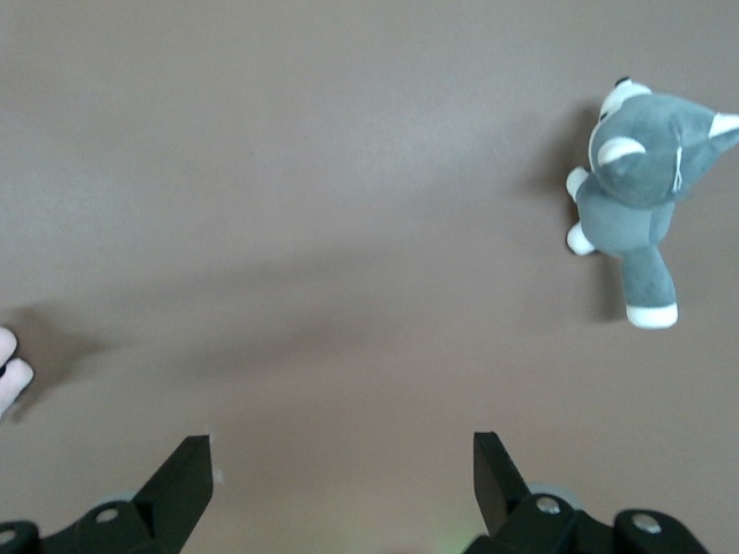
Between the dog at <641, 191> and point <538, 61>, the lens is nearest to the dog at <641, 191>.
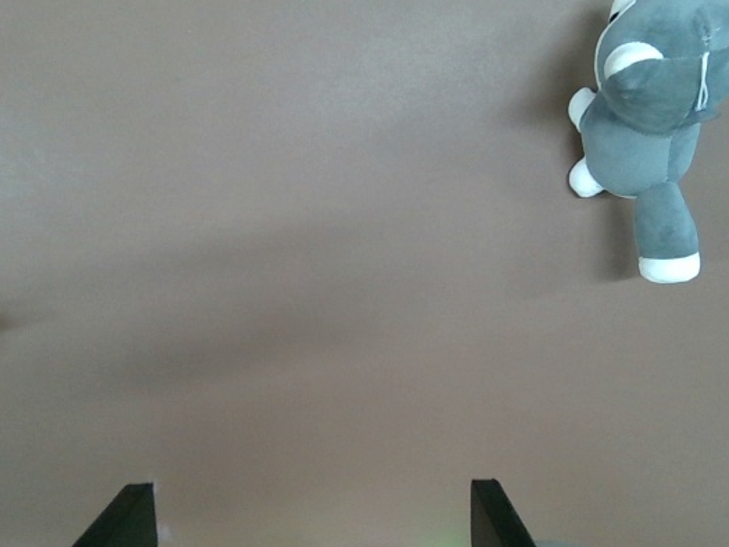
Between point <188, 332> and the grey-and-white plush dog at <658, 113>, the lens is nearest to the grey-and-white plush dog at <658, 113>.
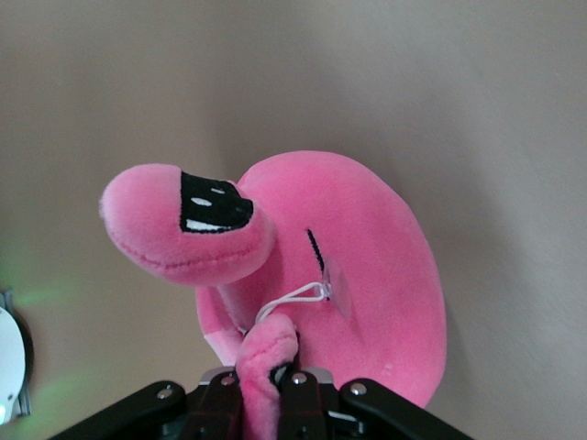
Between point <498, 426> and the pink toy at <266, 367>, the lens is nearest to the pink toy at <266, 367>.
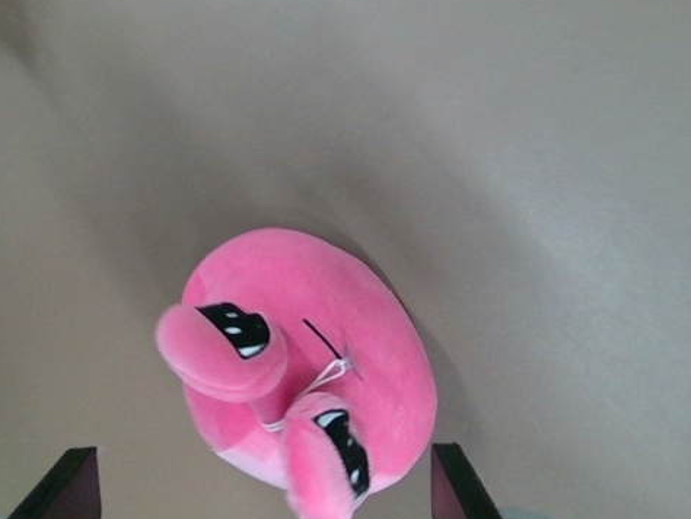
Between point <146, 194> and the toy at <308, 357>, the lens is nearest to the toy at <308, 357>.
